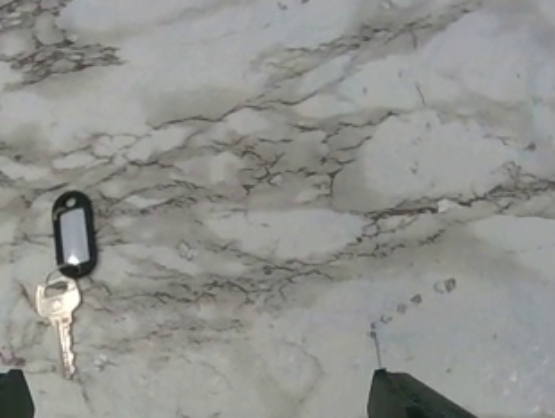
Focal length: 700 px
camera to the black-rimmed tag at [70, 232] distance pls
I need it in centimeters. Answer in a sentence.
Answer:
From the lens, the black-rimmed tag at [70, 232] is about 35.9 centimeters away.
What's the length of the vector from the black-rimmed tag at [70, 232] to the small key at [59, 304] in centimeters? Answer in a sentence.
Answer:
The small key at [59, 304] lies at a distance from the black-rimmed tag at [70, 232] of about 3.8 centimeters.
How far back from the lens is the spot at [473, 400] in centimeters? Answer in a sentence.
Answer:
The camera is separated from the spot at [473, 400] by 29.5 centimeters.
